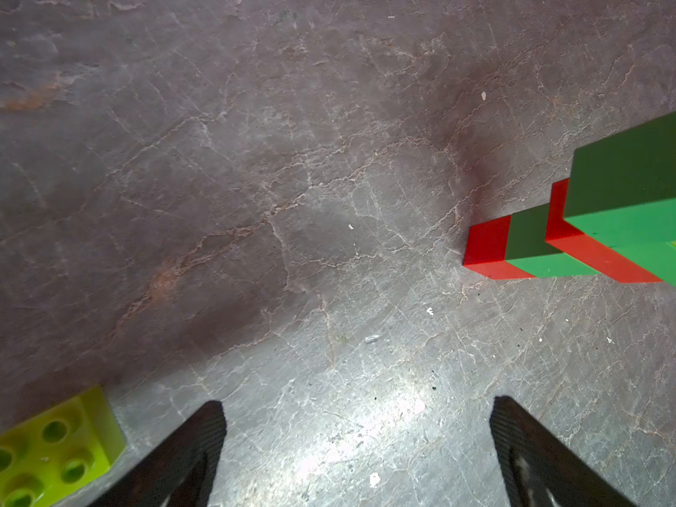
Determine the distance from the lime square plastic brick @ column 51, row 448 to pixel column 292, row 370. Estimated: 98 mm.
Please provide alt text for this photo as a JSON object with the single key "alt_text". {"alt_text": "A wrist-camera view of a cracked grey surface with a lime toy brick at the lower left and red and green blocks at the right."}
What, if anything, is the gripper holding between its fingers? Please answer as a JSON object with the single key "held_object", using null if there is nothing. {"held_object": null}
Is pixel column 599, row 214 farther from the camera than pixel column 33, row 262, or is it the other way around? Pixel column 33, row 262 is farther.
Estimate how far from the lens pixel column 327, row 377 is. Depth: 172 mm.
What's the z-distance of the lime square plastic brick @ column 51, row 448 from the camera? Maybe 118 mm.
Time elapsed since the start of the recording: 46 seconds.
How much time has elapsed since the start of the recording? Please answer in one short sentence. The elapsed time is 46 seconds.
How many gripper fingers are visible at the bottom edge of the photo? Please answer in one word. Two
